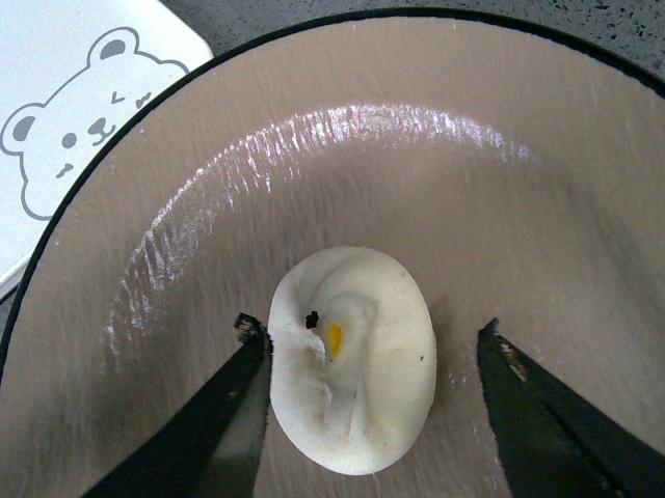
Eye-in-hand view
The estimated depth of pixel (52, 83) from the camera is 25.0 centimeters.
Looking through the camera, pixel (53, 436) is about 12.6 centimeters away.
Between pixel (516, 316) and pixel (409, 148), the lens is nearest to pixel (516, 316).
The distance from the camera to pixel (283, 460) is 12.3 centimeters.
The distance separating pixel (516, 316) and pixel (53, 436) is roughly 14.4 centimeters.
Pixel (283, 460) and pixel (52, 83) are 26.1 centimeters apart.
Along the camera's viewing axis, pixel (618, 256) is 10.9 centimeters out.
